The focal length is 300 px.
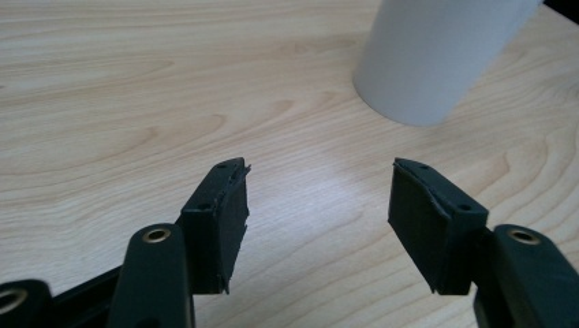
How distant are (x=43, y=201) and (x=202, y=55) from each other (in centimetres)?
14.3

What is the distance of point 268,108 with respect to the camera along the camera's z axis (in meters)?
0.206

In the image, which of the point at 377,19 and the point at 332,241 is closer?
the point at 332,241

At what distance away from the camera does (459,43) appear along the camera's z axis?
6.58 inches

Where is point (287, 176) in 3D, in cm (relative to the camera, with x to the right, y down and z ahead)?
(-0.1, 0.7, 17.5)

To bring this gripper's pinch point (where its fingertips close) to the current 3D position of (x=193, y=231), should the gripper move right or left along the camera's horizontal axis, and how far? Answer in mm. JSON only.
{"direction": "left", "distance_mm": 33}

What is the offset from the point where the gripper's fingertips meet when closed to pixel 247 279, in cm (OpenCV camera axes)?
(-2.9, 4.6, 2.5)

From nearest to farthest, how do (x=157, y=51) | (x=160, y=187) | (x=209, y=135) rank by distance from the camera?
(x=160, y=187), (x=209, y=135), (x=157, y=51)

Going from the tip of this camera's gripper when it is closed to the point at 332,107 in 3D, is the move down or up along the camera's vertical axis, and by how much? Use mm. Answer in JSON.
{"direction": "up", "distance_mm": 49}

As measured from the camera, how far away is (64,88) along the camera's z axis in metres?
0.185

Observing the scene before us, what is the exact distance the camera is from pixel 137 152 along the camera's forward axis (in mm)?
167

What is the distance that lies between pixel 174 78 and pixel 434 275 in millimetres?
198

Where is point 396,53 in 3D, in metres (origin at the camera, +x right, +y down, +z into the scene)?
(0.068, -0.070, 0.189)

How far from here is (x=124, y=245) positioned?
137 millimetres

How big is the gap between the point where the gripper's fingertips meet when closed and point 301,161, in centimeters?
7.1

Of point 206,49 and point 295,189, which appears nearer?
point 295,189

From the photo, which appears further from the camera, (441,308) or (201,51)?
(201,51)

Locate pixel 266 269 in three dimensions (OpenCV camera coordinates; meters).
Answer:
(-0.011, 0.051, 0.143)

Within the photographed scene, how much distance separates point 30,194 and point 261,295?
0.401 feet

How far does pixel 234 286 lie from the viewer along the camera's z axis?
13.6 centimetres

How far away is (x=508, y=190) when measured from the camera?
0.199 m

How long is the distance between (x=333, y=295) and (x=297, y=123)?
4.33 inches

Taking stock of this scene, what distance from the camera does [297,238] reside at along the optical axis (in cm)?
15.4

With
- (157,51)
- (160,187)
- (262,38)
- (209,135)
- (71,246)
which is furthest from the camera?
(262,38)

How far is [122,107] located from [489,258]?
0.654ft

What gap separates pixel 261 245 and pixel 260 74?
13.4 centimetres

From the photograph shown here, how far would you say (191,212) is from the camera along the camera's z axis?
7.0 cm
